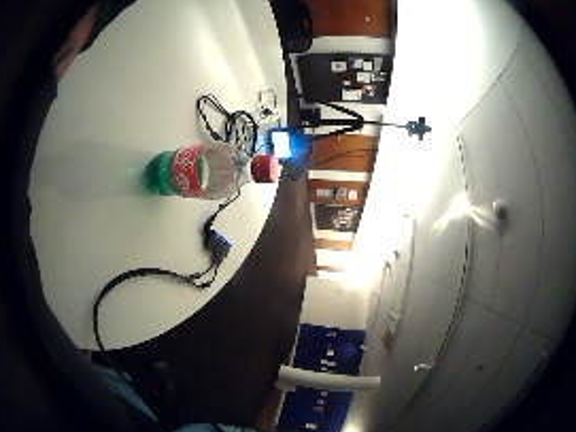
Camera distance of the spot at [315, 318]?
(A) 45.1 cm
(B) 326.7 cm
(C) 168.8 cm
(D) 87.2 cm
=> B
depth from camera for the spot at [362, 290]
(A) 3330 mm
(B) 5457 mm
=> A
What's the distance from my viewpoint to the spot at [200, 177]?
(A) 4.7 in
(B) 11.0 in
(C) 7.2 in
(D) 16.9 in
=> C
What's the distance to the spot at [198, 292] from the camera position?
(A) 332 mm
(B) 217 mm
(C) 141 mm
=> A
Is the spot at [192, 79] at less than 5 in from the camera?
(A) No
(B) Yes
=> A
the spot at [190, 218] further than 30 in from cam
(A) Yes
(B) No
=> B
